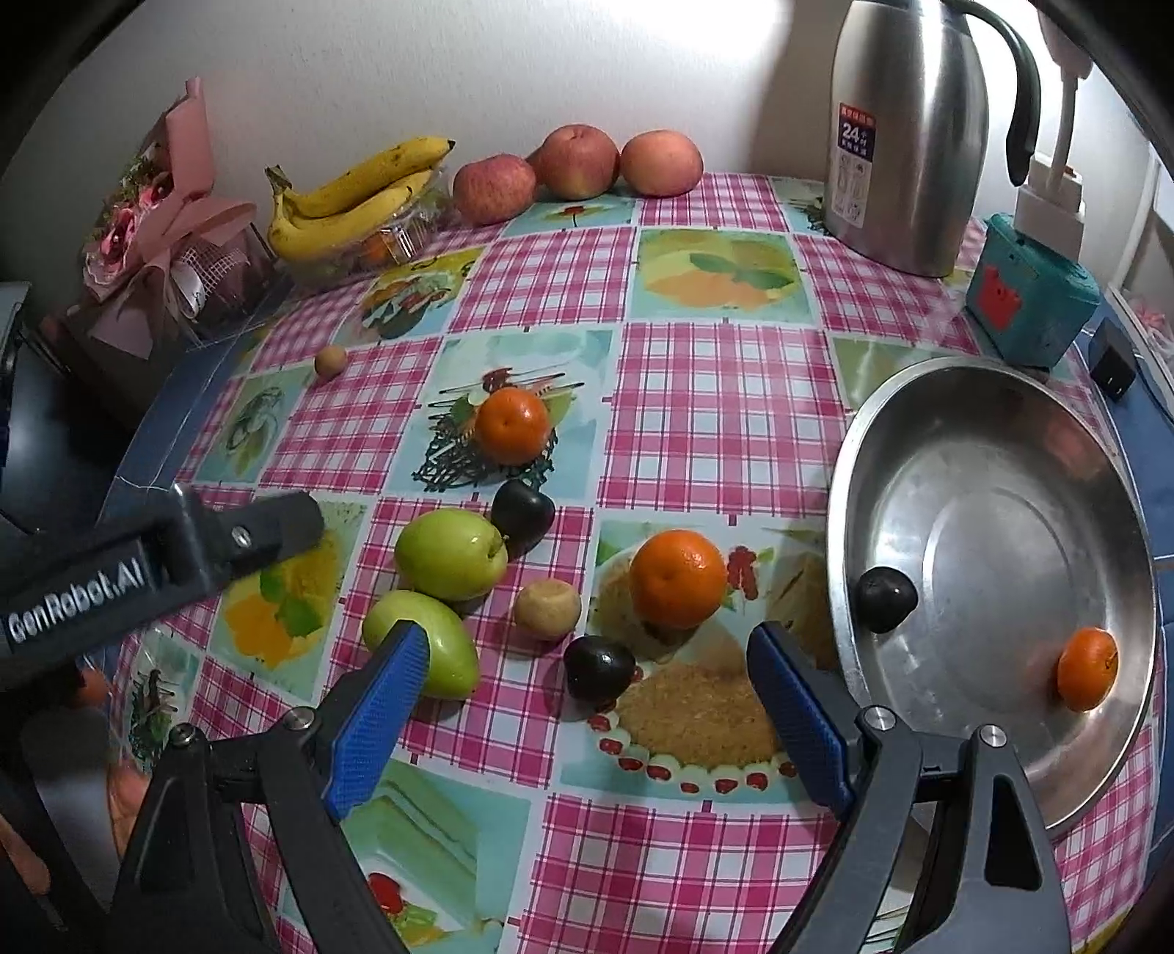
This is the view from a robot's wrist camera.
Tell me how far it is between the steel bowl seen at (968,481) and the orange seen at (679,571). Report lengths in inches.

7 in

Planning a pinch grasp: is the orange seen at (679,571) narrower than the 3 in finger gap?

yes

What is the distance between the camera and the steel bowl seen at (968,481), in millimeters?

170 mm

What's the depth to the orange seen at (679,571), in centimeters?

15 cm

